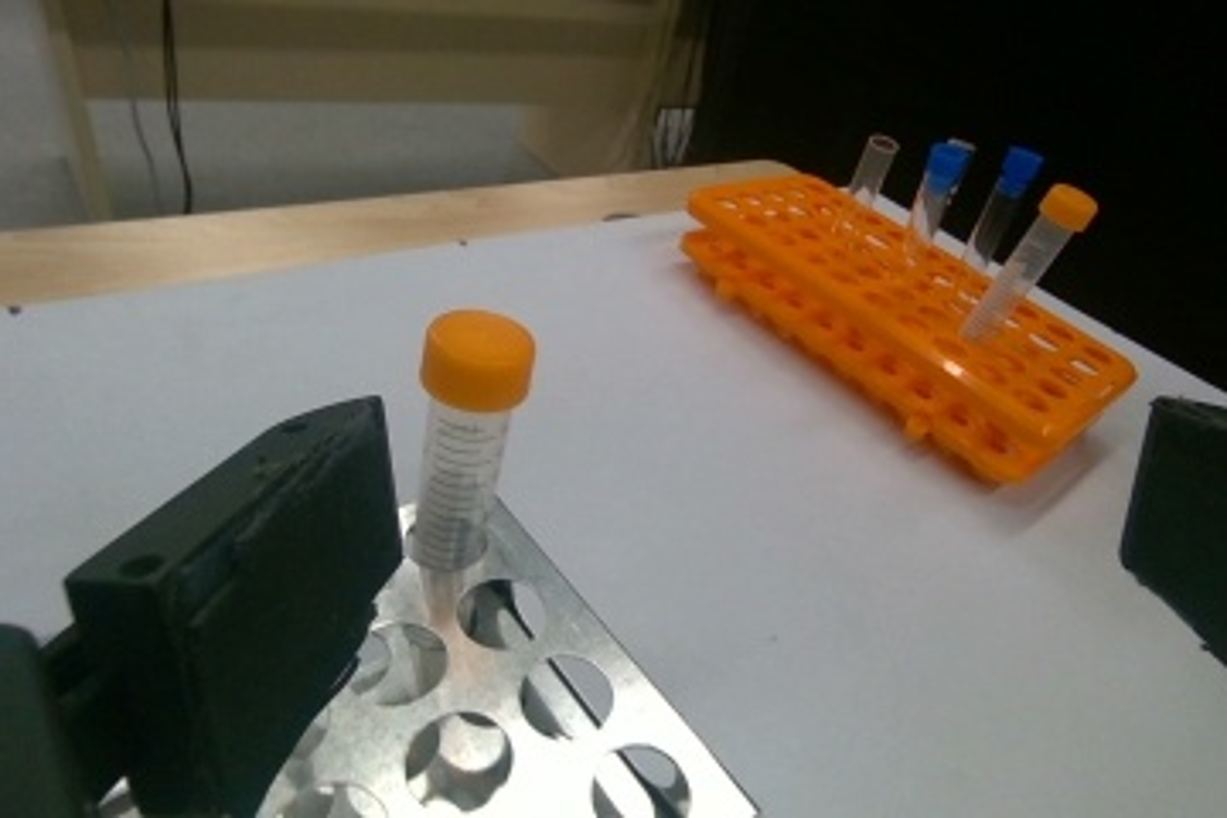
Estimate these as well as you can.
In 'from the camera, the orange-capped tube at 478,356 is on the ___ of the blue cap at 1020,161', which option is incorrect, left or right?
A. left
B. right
B.
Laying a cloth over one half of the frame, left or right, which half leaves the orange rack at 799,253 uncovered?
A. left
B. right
A.
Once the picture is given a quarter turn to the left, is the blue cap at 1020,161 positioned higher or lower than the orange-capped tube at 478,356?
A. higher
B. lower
A.
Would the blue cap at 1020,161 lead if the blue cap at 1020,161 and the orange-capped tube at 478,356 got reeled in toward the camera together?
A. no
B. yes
A.
